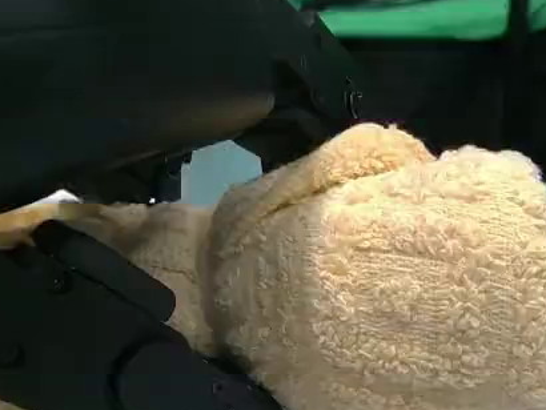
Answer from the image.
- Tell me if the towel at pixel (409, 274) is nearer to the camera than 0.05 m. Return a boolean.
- false
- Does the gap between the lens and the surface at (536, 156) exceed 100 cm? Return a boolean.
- false
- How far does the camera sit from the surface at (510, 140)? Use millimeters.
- 639 mm
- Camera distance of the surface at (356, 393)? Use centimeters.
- 9.6 cm
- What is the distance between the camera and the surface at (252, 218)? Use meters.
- 0.107 m
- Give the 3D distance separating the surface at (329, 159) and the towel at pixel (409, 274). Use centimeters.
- 2.8 cm
